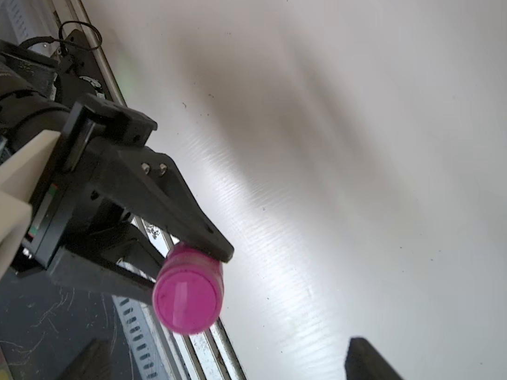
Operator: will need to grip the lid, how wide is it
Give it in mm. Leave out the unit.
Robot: 33
